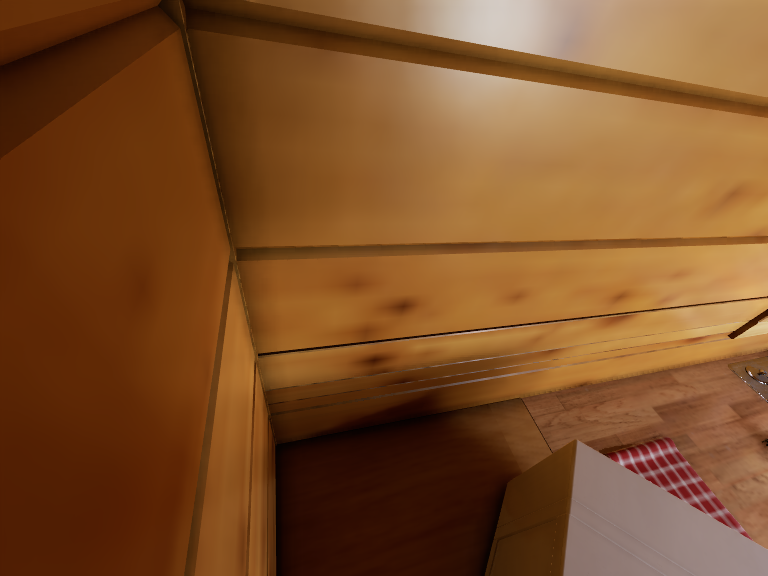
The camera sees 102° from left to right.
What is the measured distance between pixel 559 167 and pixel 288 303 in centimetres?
34.4

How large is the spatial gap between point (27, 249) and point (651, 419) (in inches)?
47.77

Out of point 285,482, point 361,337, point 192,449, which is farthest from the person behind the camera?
point 285,482

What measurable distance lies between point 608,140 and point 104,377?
43.6 centimetres

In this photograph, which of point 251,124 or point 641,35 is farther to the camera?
point 641,35

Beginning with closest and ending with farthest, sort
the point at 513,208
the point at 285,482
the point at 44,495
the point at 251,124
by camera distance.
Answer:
the point at 44,495
the point at 251,124
the point at 513,208
the point at 285,482

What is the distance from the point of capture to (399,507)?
0.628 m

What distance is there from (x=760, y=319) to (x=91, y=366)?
135.4cm

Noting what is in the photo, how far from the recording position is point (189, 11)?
192mm

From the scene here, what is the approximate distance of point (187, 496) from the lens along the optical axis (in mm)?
153

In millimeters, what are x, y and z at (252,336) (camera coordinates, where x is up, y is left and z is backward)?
(-63, 171, -404)

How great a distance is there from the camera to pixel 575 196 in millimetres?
372

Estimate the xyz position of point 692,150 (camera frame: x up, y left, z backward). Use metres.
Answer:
(0.162, -0.363, -0.366)

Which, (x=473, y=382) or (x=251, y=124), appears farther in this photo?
(x=473, y=382)

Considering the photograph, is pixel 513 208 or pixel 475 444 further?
pixel 475 444

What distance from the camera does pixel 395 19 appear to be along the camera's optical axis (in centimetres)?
21.4

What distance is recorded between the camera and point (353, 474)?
657 mm

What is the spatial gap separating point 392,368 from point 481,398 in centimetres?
34.9

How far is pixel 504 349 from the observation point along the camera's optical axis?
62.0 centimetres

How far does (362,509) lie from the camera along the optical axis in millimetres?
616

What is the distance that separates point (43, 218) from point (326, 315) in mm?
345

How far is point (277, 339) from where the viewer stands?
0.425 meters

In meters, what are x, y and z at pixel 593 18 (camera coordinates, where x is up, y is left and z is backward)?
(0.210, -0.164, -0.243)
